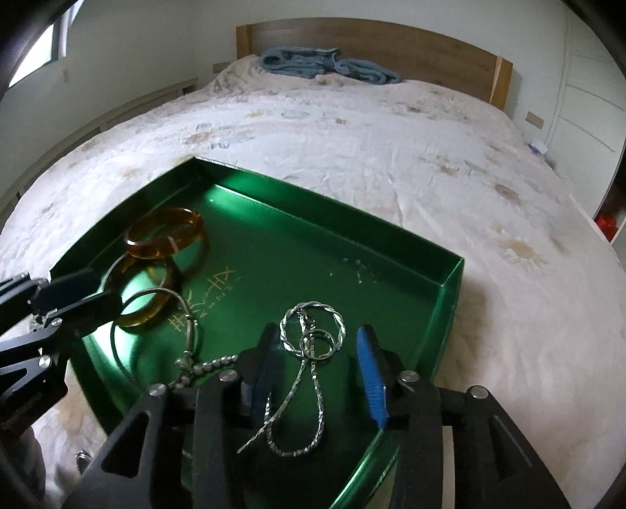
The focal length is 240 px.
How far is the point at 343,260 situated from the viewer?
182 millimetres

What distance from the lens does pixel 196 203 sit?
0.743 feet

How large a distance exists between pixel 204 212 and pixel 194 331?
5.13 inches

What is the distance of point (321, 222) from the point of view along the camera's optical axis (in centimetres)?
19.8

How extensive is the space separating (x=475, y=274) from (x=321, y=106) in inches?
23.34

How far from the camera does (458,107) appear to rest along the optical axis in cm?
78.1

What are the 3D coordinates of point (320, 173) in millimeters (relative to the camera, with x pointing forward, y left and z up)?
(268, -2, 110)

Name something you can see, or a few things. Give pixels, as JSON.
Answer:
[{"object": "thin silver hoop", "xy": [117, 349]}, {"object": "shallow green tray", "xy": [446, 290]}]

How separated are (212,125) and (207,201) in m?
0.353

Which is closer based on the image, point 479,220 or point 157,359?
point 157,359

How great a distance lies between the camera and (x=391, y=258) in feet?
0.592

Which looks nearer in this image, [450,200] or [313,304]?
[313,304]

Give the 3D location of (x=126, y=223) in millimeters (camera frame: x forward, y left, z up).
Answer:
(193, 202, 46)

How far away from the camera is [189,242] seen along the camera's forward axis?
6.72 inches

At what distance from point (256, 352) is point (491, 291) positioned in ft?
0.598

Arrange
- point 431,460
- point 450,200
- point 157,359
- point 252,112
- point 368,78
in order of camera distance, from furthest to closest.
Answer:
point 368,78, point 252,112, point 450,200, point 157,359, point 431,460

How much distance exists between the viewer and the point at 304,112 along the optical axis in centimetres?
49.2

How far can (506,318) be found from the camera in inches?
5.66
